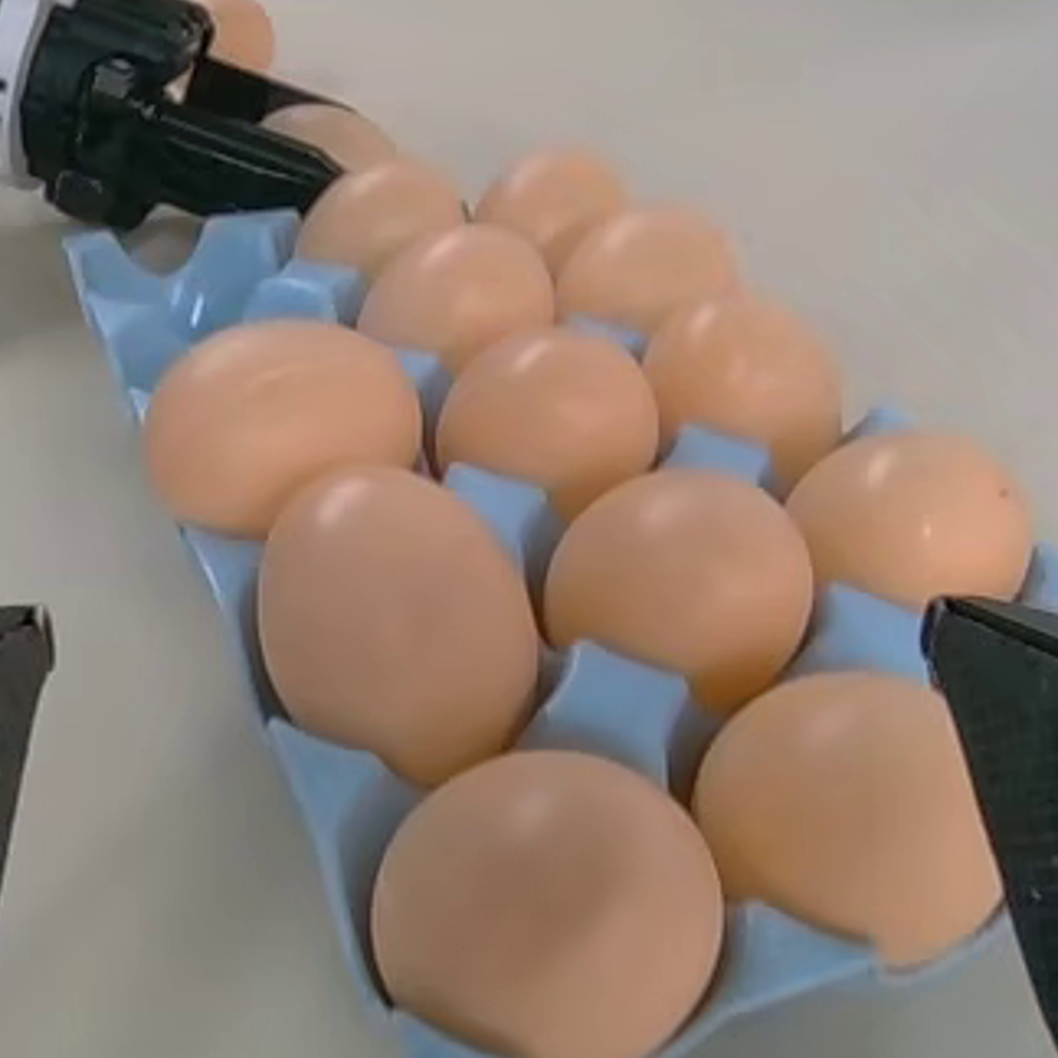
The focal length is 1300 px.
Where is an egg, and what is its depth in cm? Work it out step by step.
Pixel: (548, 915)
Edge pixels: (397, 831), (704, 985)
Apparent span = √((704 - 397)² + (985 - 831)²) = 343 px
Physical span ≈ 4.2 cm
Distance from the camera = focal length × physical span / apparent span = 1300 × 4.2 / 343 = 15.9 cm
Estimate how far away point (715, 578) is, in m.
0.20
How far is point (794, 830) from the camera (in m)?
0.17
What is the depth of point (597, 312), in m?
0.28
